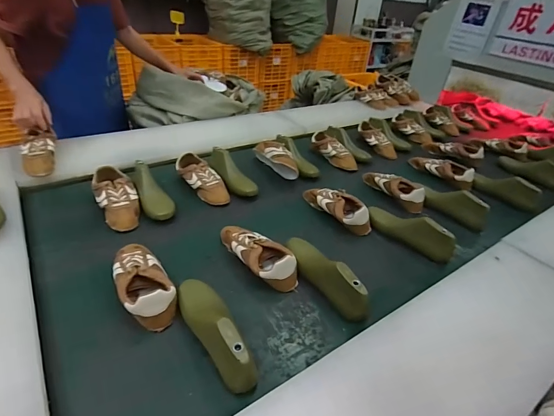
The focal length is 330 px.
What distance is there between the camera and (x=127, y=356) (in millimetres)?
591

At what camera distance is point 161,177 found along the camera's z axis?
1042 mm

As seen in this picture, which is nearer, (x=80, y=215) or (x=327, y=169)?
(x=80, y=215)

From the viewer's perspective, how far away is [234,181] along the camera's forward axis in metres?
1.04

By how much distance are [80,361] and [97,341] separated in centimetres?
3.9

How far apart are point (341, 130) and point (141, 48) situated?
0.93 metres

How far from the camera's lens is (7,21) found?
1.02 metres

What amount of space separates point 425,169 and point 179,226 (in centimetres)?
93.3

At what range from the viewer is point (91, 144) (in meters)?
1.09

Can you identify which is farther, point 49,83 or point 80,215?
point 49,83

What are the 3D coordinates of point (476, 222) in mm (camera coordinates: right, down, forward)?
(599, 44, 986)

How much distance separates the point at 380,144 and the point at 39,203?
47.46 inches

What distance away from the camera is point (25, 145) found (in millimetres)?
1004

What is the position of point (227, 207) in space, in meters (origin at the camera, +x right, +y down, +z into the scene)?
(-0.145, -0.002, 0.996)

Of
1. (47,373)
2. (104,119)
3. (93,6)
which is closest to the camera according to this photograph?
(47,373)

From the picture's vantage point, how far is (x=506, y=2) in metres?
1.53

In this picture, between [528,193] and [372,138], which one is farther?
[372,138]

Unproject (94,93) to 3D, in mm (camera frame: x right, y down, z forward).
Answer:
(-684, -433, 1270)

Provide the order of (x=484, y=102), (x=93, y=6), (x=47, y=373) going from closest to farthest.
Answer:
(x=47, y=373)
(x=93, y=6)
(x=484, y=102)

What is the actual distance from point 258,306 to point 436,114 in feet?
5.14

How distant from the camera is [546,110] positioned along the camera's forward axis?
157.9 cm

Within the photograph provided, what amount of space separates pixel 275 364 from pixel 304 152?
3.006 ft

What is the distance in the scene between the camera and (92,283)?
0.70 metres
